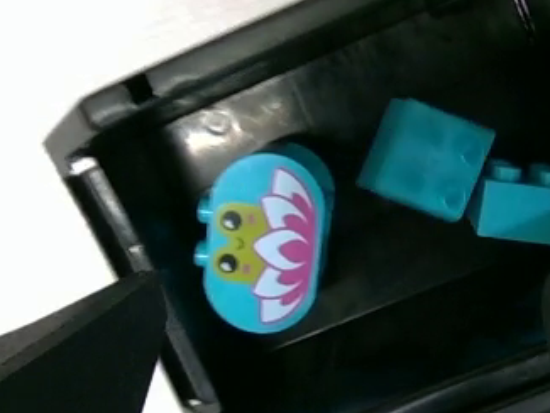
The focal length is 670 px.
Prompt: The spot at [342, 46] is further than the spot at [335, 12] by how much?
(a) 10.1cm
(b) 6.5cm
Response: b

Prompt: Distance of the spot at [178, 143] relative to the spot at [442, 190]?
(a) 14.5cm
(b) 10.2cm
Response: b

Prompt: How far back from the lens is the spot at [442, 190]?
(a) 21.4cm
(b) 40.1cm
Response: a

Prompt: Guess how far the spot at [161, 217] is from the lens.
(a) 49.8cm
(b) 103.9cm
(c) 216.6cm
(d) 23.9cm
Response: d

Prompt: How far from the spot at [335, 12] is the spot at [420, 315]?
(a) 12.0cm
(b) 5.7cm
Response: a

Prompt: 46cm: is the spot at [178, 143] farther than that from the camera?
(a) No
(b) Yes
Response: a

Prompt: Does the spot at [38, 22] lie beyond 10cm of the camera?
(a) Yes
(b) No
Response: a

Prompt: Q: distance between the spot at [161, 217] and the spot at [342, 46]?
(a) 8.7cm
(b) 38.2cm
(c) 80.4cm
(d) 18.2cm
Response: a

